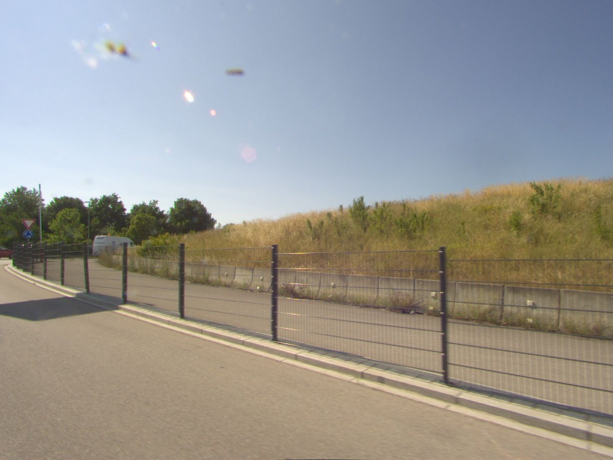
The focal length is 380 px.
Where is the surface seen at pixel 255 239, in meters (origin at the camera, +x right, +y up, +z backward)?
(-2.77, -0.52, -20.83)

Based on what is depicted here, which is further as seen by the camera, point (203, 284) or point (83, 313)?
point (203, 284)

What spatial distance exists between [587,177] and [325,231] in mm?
13548

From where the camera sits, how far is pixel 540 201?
14.9 m

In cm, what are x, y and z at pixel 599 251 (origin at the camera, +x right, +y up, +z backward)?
(873, -62, -1088)

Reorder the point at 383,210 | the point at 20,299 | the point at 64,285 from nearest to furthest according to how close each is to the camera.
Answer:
the point at 20,299
the point at 64,285
the point at 383,210

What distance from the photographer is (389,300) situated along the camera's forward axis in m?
9.13

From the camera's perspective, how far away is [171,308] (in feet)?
28.1

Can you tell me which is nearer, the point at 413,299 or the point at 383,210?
the point at 413,299

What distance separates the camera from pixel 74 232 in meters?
68.2

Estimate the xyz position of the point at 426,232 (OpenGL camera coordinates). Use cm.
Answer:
(522, -10, -1606)

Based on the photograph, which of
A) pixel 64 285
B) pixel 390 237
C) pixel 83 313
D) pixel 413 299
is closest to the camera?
pixel 83 313

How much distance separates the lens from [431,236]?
16031 millimetres

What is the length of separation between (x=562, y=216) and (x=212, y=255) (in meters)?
17.5

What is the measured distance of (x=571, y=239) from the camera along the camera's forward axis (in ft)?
39.7

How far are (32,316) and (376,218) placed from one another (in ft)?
46.8

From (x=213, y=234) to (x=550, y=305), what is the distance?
2382 centimetres

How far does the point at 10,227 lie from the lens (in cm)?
7017

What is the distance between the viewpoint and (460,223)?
16.7 meters

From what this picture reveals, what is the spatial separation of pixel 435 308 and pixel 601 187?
16441 millimetres

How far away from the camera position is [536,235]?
12.9 meters

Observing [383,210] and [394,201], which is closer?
[383,210]

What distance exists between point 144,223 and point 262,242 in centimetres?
6177
